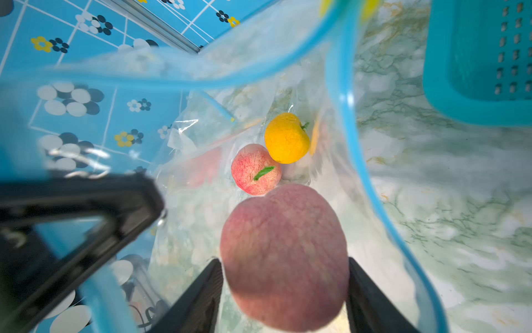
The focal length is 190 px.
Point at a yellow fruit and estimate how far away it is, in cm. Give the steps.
Pixel: (287, 139)
Edge pixels: (274, 118), (297, 160)
Apparent span = √((297 - 274)² + (160 - 118)²) = 48 px
Actual span ≈ 6.4 cm
Distance from the camera = focal length · actual span / apparent span = 190 · 6.4 / 48 = 25.3 cm
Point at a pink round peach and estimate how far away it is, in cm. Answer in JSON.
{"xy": [255, 171], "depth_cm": 27.9}
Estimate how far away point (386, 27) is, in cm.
26.0
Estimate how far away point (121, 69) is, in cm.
55.0
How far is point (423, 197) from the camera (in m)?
0.20
